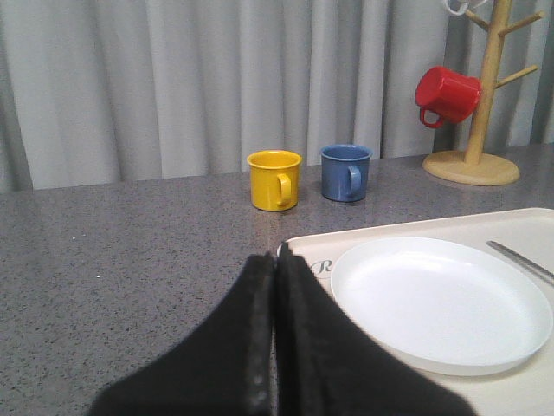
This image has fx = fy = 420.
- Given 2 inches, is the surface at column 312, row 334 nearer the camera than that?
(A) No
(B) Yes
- (A)
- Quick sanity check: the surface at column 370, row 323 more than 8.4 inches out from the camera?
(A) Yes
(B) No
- (A)
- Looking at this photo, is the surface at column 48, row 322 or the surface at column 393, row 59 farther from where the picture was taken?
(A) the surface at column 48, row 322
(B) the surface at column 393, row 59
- (B)
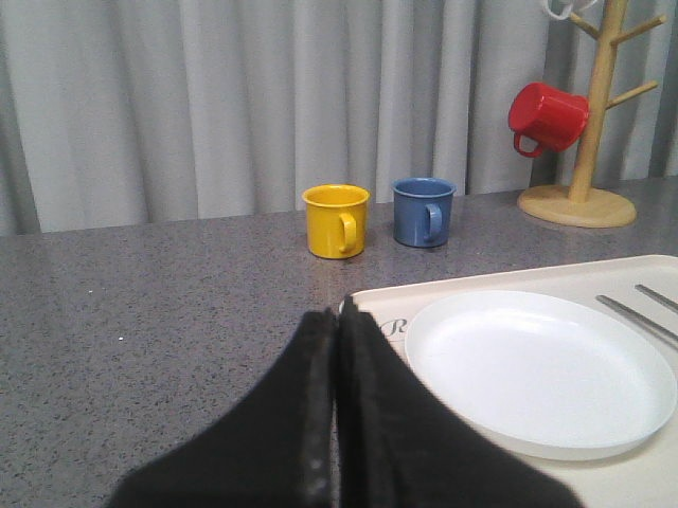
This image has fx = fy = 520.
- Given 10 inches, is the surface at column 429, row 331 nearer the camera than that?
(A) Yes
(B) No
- (B)
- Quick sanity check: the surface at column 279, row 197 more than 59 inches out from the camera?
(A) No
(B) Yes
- (A)
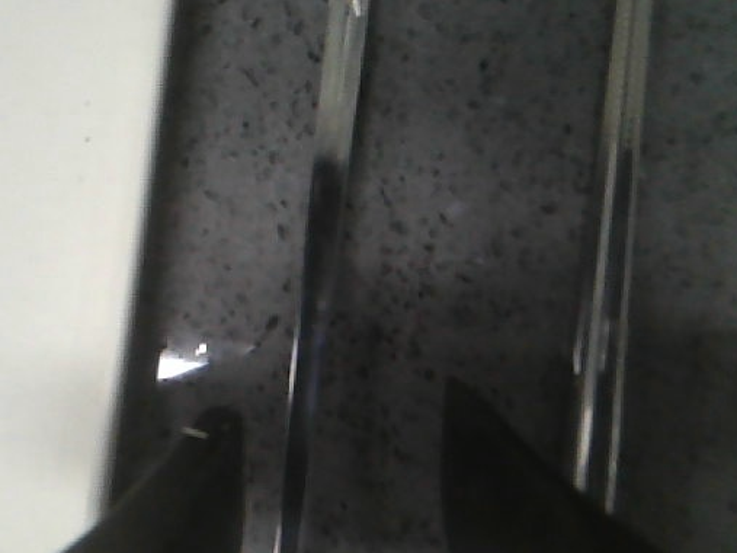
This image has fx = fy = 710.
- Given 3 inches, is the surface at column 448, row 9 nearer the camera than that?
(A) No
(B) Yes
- (A)
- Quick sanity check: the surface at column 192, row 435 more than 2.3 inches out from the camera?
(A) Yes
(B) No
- (A)
